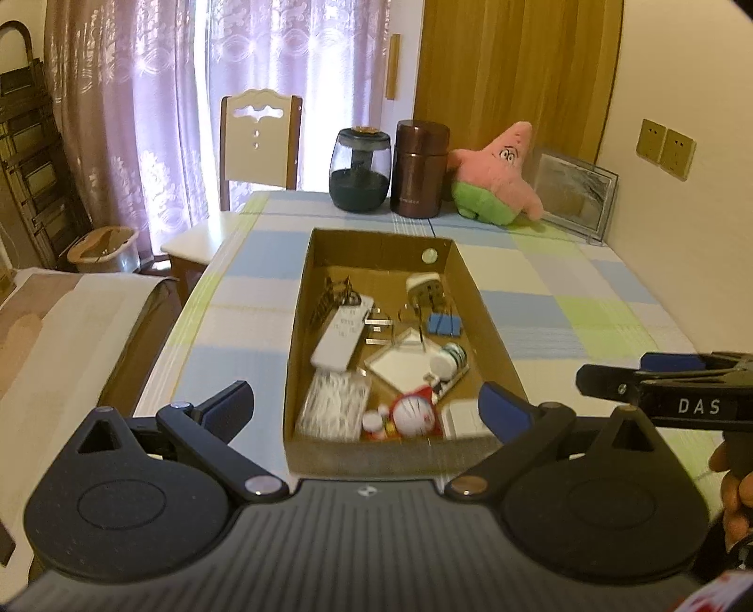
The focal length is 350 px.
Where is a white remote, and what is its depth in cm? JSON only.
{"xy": [333, 353], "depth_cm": 36.6}
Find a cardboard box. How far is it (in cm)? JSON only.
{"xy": [377, 262], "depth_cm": 53.1}
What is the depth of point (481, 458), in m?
0.27
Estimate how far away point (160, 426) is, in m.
0.08
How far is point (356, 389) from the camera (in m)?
0.33
